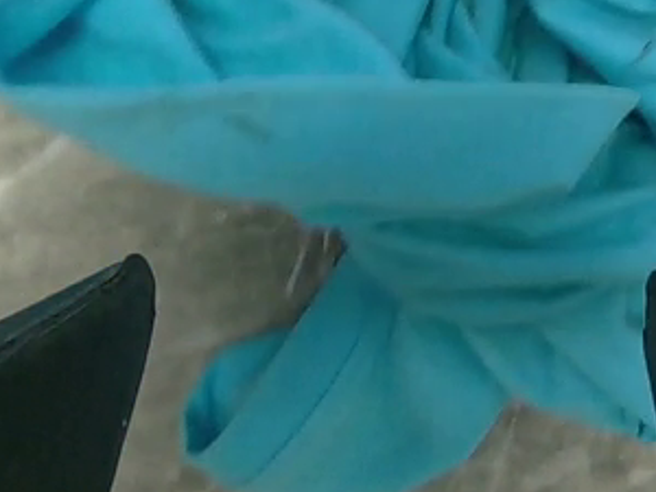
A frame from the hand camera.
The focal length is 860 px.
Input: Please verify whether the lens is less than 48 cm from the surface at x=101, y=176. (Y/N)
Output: Y.
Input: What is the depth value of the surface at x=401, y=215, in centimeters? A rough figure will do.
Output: 20 cm.
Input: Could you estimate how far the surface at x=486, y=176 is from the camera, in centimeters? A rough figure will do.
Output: 19 cm.
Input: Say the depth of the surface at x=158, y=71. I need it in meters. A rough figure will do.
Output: 0.21 m.
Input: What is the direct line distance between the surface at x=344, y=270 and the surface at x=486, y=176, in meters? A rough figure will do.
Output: 0.06 m.
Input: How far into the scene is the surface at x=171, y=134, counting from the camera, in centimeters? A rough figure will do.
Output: 18 cm.
